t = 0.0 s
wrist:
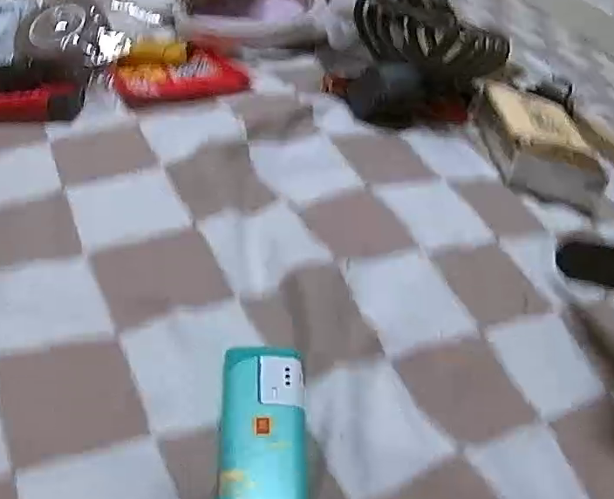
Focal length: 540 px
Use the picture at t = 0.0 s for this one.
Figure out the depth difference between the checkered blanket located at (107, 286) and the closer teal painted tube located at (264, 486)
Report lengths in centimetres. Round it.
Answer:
5
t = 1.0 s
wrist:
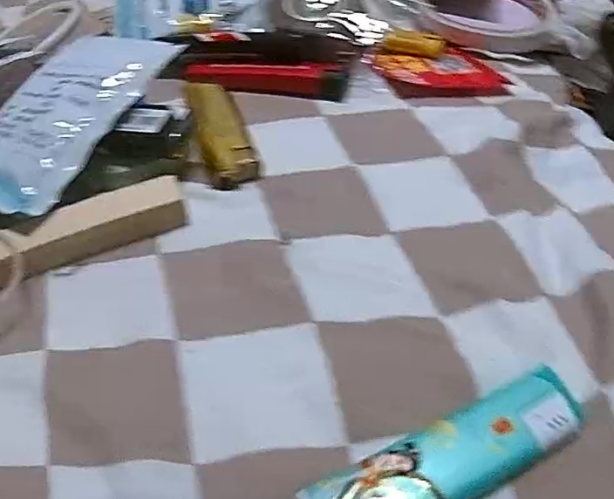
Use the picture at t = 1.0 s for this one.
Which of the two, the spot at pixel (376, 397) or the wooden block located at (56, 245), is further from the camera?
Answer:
wooden block located at (56, 245)
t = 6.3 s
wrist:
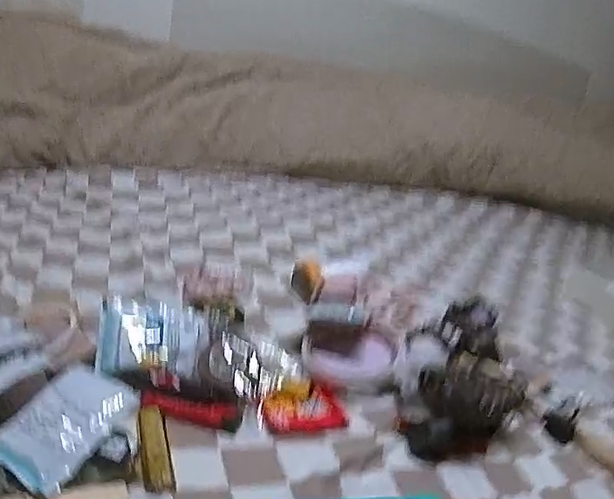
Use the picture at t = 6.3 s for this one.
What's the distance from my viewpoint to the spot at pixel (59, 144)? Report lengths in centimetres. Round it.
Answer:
85
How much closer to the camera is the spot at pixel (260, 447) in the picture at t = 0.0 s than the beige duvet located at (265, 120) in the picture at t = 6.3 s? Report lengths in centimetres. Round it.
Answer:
87
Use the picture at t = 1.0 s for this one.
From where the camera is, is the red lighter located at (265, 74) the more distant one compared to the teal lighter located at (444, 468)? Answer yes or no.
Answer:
yes
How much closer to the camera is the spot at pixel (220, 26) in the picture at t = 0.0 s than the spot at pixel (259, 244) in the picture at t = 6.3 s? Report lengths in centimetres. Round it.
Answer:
39
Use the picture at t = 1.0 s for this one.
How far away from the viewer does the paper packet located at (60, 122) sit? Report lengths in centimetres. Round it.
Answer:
19
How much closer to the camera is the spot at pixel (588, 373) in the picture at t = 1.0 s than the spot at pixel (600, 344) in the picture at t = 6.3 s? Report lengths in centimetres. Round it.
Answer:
49
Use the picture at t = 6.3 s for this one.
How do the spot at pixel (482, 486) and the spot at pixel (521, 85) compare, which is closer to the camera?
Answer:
spot at pixel (482, 486)
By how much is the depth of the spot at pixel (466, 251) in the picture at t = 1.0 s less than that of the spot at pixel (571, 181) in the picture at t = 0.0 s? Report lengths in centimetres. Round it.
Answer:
7
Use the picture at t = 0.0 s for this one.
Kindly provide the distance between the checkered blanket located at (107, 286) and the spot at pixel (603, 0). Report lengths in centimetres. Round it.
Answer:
89
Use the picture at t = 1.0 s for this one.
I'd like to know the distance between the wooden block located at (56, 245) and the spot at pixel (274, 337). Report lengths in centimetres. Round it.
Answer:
8
